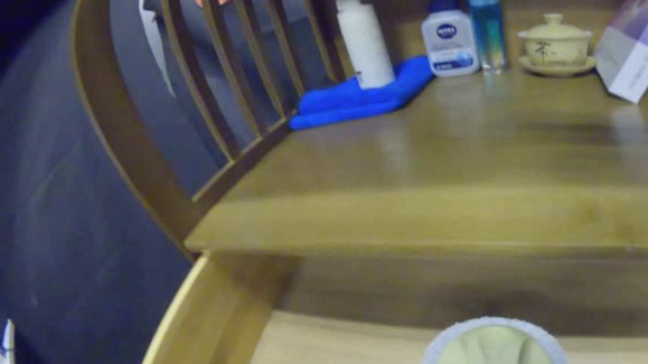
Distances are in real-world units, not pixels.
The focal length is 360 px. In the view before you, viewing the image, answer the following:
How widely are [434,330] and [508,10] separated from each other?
42.5 centimetres

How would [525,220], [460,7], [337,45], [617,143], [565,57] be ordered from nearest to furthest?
[525,220]
[617,143]
[565,57]
[460,7]
[337,45]

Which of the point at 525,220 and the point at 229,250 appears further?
the point at 229,250

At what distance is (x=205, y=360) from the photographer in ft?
0.866

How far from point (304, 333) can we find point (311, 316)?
2.0cm

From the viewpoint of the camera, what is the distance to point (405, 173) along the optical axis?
0.791 feet

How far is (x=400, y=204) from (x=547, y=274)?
0.155 meters

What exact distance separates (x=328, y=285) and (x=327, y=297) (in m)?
0.016

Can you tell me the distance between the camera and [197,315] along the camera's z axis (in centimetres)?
27.3

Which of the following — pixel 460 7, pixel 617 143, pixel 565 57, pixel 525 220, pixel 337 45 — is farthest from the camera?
pixel 337 45

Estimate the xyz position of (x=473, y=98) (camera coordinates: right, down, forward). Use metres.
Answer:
(0.139, -0.101, 0.331)

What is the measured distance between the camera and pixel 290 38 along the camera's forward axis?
425mm

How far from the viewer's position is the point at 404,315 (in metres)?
0.276

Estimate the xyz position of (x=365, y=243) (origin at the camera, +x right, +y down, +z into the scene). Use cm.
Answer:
(2.2, 3.8, 19.2)

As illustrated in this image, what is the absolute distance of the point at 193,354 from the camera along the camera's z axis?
0.255 m

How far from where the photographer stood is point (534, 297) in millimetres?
231

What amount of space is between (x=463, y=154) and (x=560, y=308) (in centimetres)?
15.6

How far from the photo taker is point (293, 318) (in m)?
0.328

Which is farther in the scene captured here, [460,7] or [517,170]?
[460,7]

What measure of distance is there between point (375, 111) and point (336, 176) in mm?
123

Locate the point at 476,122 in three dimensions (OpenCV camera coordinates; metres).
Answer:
(0.119, -0.059, 0.276)

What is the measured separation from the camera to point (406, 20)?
1.439 ft

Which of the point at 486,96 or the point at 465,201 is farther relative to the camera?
the point at 486,96
